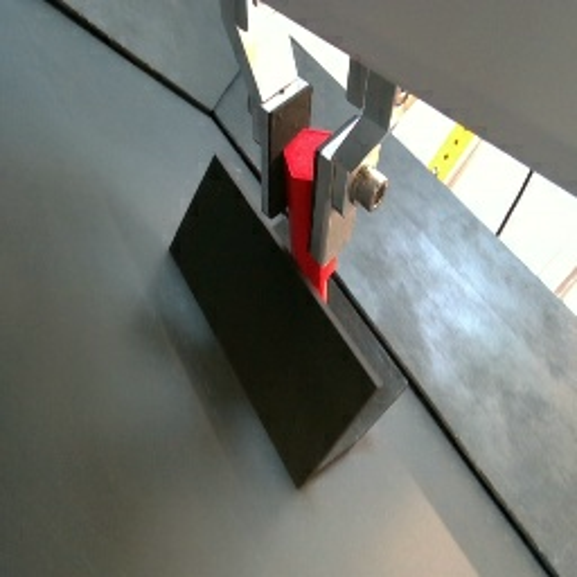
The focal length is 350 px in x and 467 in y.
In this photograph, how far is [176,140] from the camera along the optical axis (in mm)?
332

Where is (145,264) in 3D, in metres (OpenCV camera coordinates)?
(-0.067, -0.010, 0.173)

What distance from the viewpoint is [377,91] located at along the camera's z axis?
0.096 m

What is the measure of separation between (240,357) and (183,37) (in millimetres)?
405

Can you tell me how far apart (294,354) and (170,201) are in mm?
136

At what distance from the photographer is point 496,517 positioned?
11.32 inches

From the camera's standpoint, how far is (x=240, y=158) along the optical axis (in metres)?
0.470

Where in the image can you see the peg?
(307, 215)

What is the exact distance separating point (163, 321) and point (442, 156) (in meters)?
0.491

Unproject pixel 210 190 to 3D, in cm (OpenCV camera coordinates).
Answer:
(-3.7, -3.9, 18.2)

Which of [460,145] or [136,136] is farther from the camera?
[460,145]

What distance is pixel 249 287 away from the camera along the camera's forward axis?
0.166 meters

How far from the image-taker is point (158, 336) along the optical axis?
148 millimetres

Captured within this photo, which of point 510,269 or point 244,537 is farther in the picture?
point 510,269

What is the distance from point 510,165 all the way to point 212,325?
519 mm

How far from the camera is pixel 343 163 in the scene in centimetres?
10.7

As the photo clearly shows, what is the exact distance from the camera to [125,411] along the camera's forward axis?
0.375 ft

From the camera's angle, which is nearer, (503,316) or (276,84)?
(276,84)
